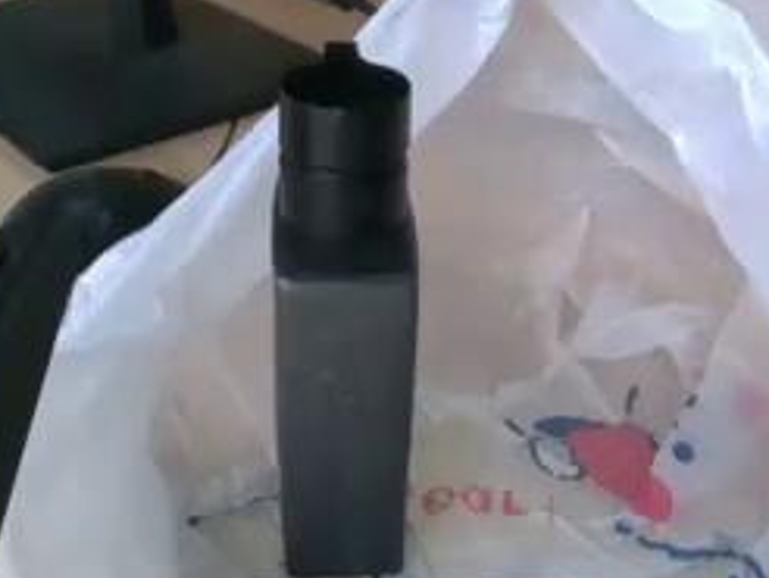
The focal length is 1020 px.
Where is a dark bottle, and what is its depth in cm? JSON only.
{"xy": [345, 229], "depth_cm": 21.8}
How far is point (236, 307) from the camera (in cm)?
31.4
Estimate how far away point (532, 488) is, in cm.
30.6
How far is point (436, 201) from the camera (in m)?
0.371
